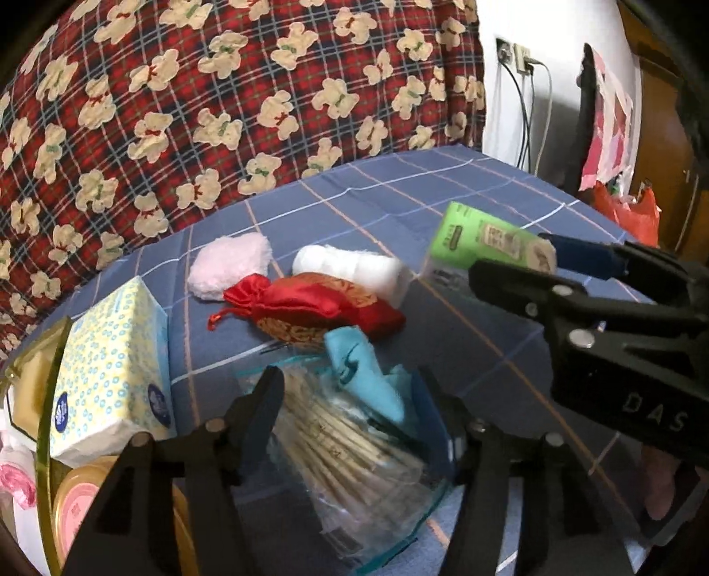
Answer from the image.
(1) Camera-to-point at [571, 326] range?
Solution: 6 centimeters
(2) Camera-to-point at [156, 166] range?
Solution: 27 centimeters
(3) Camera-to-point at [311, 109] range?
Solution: 34 centimeters
